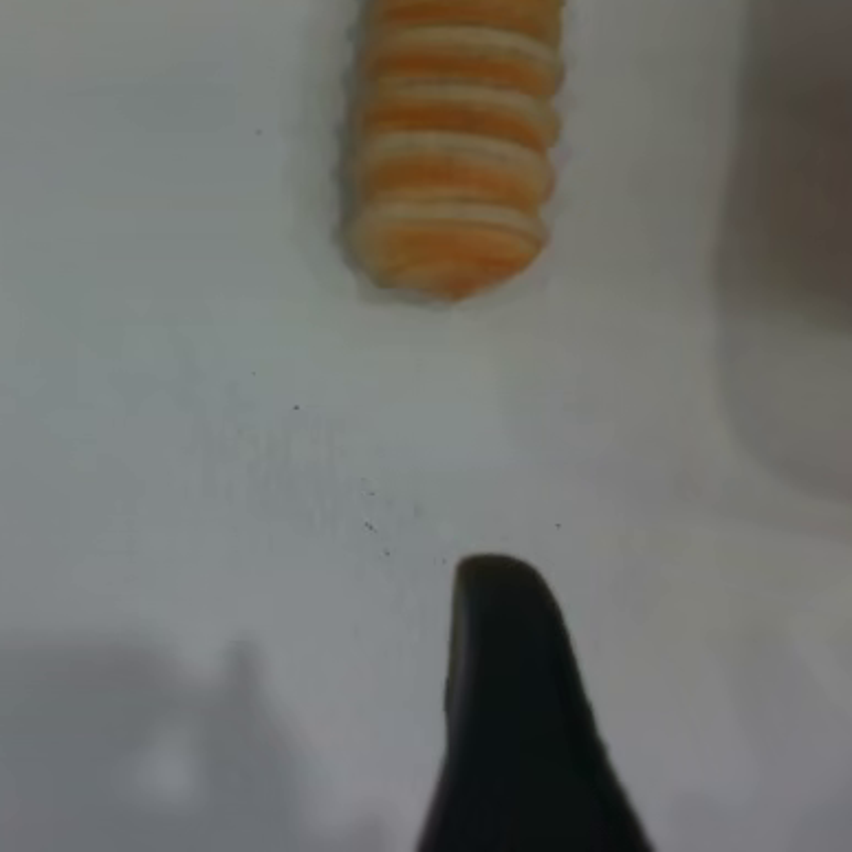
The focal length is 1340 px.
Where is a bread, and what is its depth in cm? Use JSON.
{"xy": [454, 73], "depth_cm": 40.6}
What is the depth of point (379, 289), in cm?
42.3
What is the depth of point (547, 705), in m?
0.10
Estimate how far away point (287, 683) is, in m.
0.39
